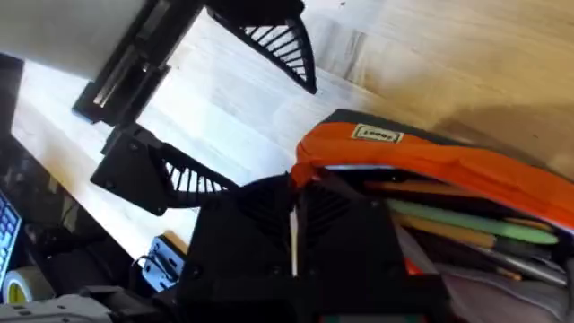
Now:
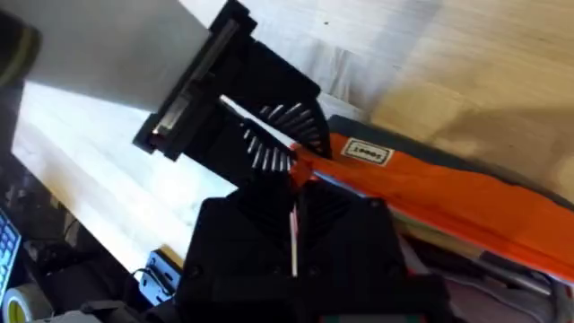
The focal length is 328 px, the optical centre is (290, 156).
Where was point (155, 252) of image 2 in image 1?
[159, 238]
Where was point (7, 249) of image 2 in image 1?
[7, 232]
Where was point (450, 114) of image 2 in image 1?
[471, 101]
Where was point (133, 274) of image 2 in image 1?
[136, 260]
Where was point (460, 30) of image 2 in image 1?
[485, 13]
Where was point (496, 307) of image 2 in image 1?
[514, 298]
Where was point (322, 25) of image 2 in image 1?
[338, 6]
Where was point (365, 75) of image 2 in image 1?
[382, 59]
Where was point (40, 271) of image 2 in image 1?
[40, 254]
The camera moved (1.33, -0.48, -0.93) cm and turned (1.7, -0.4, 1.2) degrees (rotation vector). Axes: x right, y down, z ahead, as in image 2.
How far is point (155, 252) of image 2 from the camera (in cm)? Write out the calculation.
In image 1: (159, 238)
Lens distortion: small
Without the rotation = (159, 238) rotated by (-1.7, 0.4, -1.2) degrees = (162, 251)
Disparity in x = 162 - 155 = 7 px, too small to triangulate
Depth ≈ 45.1 cm
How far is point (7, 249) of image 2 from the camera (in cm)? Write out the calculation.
In image 1: (7, 232)
Lens distortion: small
Without the rotation = (7, 232) rotated by (-1.7, 0.4, -1.2) degrees = (11, 248)
Disparity in x = 11 - 7 = 4 px, too small to triangulate
Depth ≈ 54.9 cm
